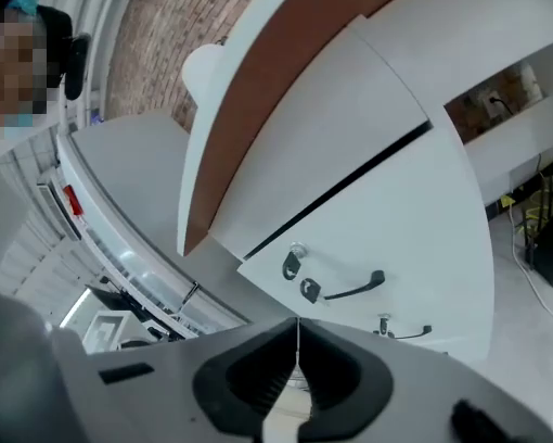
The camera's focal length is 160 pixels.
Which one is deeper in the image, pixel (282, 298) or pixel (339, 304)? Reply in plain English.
Comparing pixel (282, 298) and pixel (339, 304), the more distant object is pixel (282, 298).
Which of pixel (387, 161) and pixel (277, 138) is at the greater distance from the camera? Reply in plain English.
Measured from the camera, the farther of pixel (387, 161) and pixel (277, 138) is pixel (277, 138).
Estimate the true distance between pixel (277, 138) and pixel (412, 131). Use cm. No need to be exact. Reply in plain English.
distance from pixel (277, 138) to pixel (412, 131) is roughly 10 centimetres
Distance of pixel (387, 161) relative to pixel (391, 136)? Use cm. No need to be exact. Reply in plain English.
Pixel (387, 161) lies at a distance from pixel (391, 136) of about 2 centimetres.
